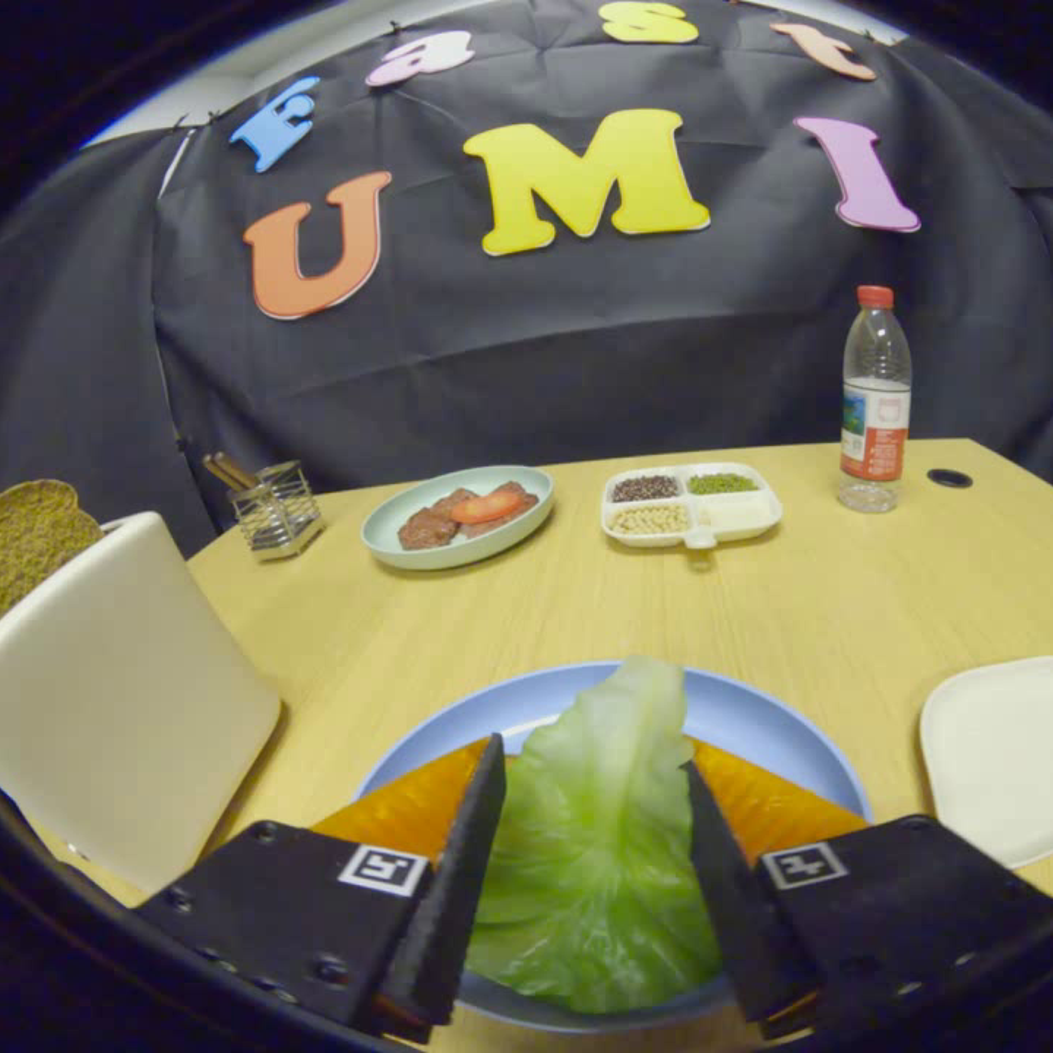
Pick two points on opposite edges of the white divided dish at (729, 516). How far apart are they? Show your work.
Physical size ~ 17.0 cm
Edges: (601, 506), (781, 506)
Apparent size = 781 - 601 = 180 px
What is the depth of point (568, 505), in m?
0.495
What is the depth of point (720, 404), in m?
0.691
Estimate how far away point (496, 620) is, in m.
0.324
